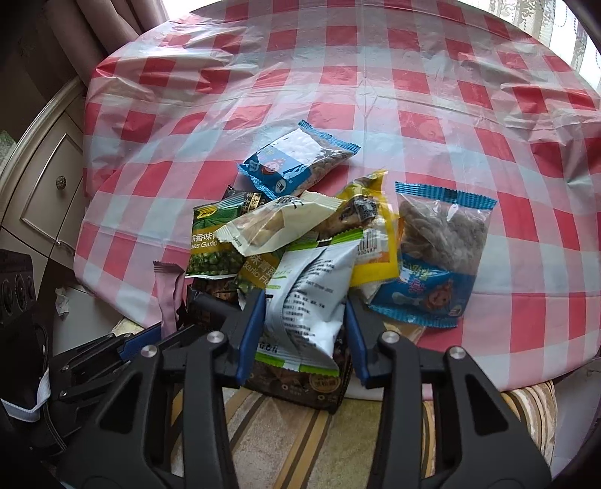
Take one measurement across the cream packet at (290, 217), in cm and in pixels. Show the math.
Real size ≈ 7.1 cm
Edges: (233, 245), (332, 197)
Size in the image = sqrt((332 - 233)^2 + (245 - 197)^2) = 110 px
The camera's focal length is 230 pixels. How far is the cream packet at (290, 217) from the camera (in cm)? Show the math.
Depth = focal length * real size / size in the image = 230 * 7.1 / 110 = 14.8 cm
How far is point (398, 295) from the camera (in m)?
0.14
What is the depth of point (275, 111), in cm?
27.3
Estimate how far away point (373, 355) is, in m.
0.07
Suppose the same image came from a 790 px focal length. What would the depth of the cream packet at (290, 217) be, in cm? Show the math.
Depth = focal length * real size / size in the image = 790 * 7.1 / 110 = 51.0 cm
